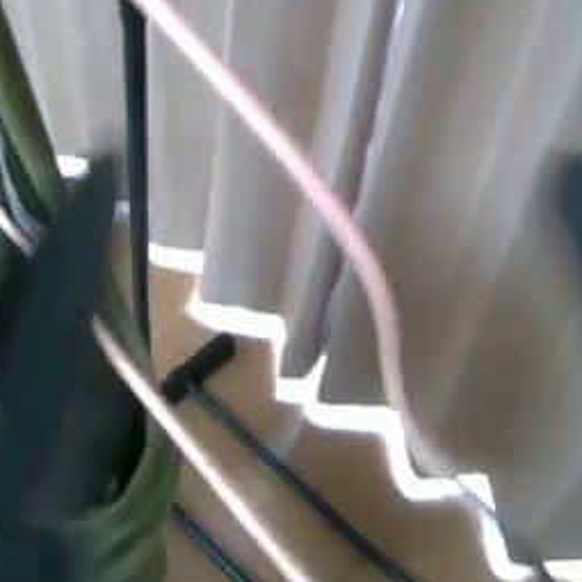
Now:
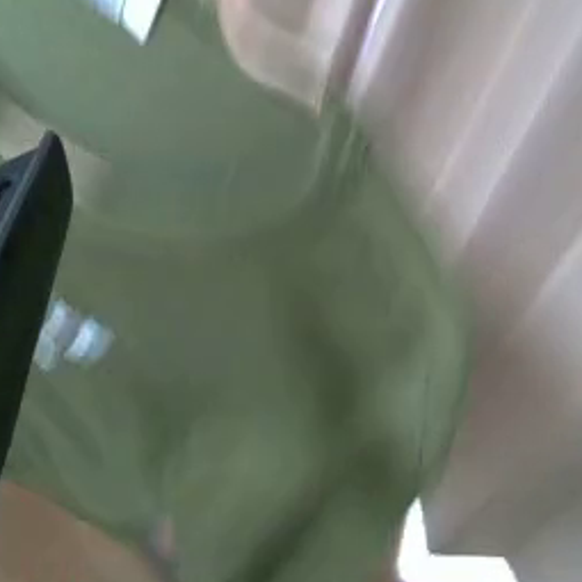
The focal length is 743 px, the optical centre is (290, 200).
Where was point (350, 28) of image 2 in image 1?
[373, 44]
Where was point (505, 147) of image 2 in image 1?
[541, 138]
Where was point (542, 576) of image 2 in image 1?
out of view
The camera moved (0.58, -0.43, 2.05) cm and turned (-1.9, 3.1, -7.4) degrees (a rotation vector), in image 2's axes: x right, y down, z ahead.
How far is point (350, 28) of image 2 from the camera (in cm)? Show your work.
In image 1: (373, 44)
Lens distortion: small
Without the rotation = (373, 44) rotated by (1.9, -3.1, 7.4) degrees = (354, 29)
Shift in x = 354 - 350 = 4 px, too small to triangulate
Estimated depth: about 77.7 cm
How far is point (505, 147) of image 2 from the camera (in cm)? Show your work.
In image 1: (541, 138)
Lens distortion: small
Without the rotation = (541, 138) rotated by (1.9, -3.1, 7.4) degrees = (505, 144)
Shift in y = 144 - 147 = -3 px, too small to triangulate
Estimated depth: about 70.8 cm
